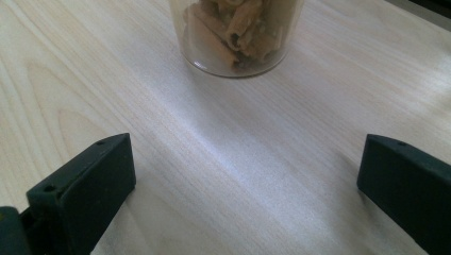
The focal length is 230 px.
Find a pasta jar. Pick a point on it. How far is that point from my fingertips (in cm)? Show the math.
Where the fingertips would meet: at (243, 140), depth ≈ 11.2 cm
Pasta jar: at (234, 32), depth ≈ 9.9 cm
Ahead = object depth - fingertip depth = 9.9 - 11.2 = -1.3 cm
Right of the fingertips ≈ -0.5 cm
Down from the fingertips ≈ -4.7 cm
Total distance = sqrt(ahead^2 + right^2 + down^2) = sqrt((-1.3)^2 + (-0.5)^2 + (-4.7)^2) = 4.9 cm
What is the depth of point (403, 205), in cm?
6.8
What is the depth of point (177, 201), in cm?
9.3
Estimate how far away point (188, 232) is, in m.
0.088
